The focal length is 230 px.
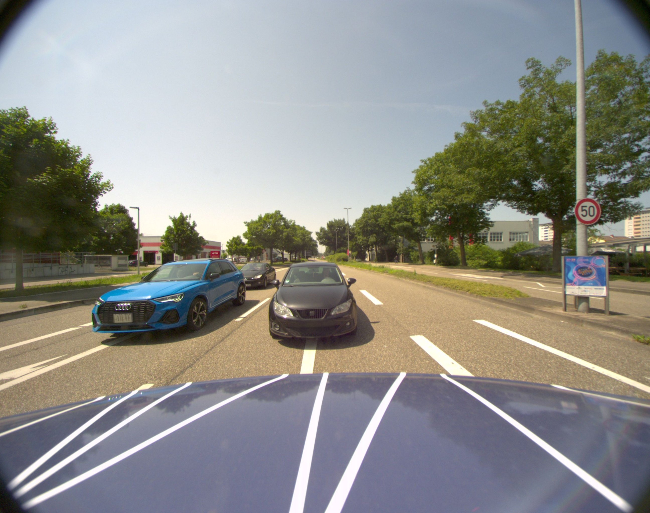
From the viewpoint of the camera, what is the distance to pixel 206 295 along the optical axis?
215 inches

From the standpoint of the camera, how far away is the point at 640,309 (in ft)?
23.9

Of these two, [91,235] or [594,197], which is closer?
[91,235]

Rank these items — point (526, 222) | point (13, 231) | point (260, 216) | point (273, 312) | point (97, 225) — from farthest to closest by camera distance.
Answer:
point (526, 222), point (260, 216), point (97, 225), point (13, 231), point (273, 312)

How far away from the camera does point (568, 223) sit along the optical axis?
16882 millimetres

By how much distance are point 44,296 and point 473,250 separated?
51.4m

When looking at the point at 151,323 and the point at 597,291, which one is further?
the point at 597,291

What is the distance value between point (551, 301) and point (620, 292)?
619 centimetres

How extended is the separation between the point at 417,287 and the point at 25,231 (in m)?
17.5

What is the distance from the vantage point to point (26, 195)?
30.7 ft

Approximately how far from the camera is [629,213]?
15669 mm

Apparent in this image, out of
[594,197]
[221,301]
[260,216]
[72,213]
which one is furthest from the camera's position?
[260,216]

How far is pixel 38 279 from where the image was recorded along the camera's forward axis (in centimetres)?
1686

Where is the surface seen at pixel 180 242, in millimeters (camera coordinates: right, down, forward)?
(-22020, -2573, 34406)

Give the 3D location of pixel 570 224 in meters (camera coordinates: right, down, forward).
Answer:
(18.15, -2.53, 16.95)

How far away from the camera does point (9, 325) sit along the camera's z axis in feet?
22.0

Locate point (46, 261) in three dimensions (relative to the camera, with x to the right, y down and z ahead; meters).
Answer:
(-22.43, 0.19, 18.28)

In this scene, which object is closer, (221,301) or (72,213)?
(221,301)

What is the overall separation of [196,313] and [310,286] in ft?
9.58

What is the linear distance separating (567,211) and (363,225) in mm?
45333

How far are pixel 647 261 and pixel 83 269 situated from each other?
44.6m

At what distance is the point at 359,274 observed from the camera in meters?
19.6

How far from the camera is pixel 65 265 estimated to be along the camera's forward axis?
2214cm
